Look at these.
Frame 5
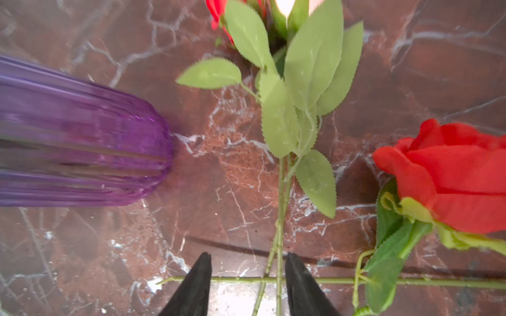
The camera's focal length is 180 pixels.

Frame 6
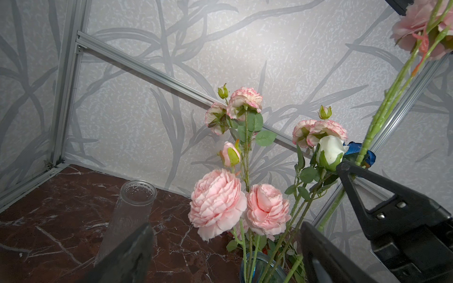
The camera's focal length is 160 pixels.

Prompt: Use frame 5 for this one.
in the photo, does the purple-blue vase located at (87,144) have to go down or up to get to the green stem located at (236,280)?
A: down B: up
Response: A

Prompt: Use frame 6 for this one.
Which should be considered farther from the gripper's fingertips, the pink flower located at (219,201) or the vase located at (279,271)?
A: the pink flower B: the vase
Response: B

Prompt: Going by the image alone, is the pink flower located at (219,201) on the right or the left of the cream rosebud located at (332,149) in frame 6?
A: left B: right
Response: A

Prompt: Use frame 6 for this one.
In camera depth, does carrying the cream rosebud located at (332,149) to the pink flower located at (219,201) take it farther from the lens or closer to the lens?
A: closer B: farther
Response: A

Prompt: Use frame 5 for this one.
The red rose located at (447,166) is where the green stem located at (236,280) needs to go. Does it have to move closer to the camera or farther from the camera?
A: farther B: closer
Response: B

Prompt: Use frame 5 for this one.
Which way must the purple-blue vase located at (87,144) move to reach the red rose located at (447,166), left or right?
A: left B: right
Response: B

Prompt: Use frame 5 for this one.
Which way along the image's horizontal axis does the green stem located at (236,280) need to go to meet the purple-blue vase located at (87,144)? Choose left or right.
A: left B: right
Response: A

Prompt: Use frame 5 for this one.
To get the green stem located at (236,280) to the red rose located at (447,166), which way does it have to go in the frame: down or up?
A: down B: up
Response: B

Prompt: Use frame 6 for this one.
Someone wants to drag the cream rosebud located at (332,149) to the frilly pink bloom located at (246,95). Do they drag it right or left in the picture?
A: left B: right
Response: A

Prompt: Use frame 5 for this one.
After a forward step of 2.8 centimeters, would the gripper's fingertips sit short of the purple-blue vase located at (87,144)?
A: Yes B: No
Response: A

